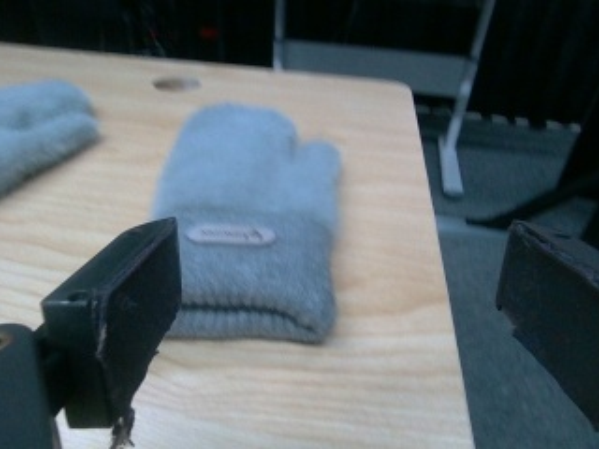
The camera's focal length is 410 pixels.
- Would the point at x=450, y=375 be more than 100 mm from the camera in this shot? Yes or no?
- Yes.
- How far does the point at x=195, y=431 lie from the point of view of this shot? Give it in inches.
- 5.3 in.
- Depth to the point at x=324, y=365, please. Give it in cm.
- 15.9 cm.
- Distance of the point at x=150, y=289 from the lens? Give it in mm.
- 80 mm.
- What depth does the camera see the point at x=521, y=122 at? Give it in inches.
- 75.7 in.
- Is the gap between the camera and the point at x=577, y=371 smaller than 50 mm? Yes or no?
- No.
